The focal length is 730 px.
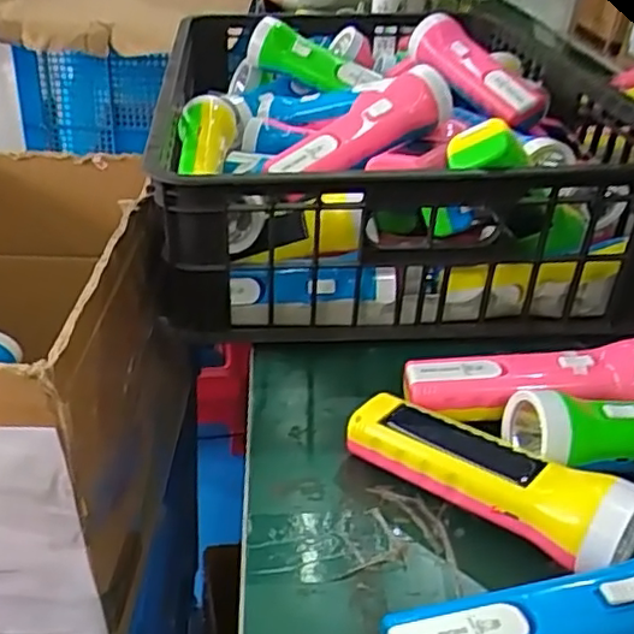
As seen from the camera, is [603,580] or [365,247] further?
[365,247]

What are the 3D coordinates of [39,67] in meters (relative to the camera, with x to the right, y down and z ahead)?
(-0.544, -0.487, 1.420)

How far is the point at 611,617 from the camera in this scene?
32.0 centimetres

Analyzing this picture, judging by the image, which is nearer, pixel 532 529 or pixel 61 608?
pixel 532 529

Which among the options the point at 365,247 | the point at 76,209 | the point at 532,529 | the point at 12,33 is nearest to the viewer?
the point at 532,529

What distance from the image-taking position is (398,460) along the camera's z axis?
42.6cm

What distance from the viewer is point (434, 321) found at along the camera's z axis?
1.869 feet

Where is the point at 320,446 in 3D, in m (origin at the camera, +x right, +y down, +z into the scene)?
(0.002, 0.084, 0.467)

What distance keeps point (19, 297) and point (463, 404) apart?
0.481 meters

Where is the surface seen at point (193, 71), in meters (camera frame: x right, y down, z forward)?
(-0.173, -0.339, 1.027)

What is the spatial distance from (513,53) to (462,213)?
1.323 ft

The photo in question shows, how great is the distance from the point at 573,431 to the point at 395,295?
6.87 inches

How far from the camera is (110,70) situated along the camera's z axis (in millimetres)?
1425

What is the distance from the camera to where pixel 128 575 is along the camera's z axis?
0.509 m

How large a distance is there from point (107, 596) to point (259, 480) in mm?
153

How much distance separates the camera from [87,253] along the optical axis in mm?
724

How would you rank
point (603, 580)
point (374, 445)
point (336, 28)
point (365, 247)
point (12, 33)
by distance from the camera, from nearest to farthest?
1. point (603, 580)
2. point (374, 445)
3. point (365, 247)
4. point (336, 28)
5. point (12, 33)

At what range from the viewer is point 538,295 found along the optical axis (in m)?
0.562

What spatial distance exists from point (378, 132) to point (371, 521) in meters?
0.326

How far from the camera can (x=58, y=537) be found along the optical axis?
0.434 metres

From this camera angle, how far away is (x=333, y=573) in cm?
38.0

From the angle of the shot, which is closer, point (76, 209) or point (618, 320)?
point (618, 320)

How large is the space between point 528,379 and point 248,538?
20.4 cm
